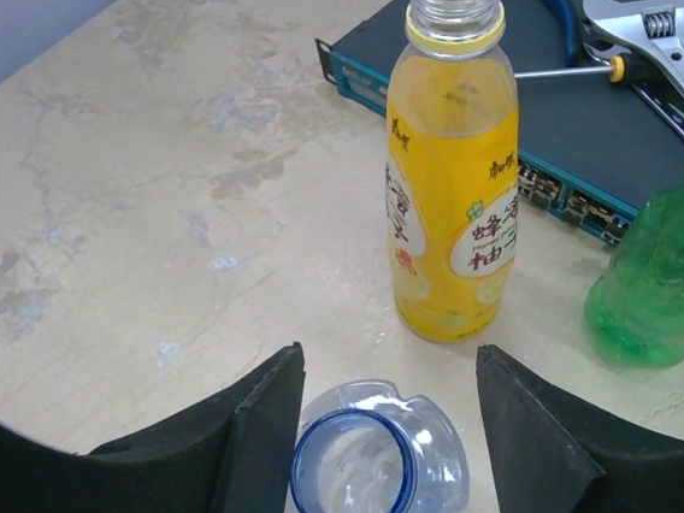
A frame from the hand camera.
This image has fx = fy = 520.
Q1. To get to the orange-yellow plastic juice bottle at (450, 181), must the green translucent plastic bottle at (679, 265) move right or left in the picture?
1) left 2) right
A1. 1) left

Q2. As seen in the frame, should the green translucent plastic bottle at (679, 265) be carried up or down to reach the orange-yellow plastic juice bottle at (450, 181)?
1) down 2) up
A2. 2) up

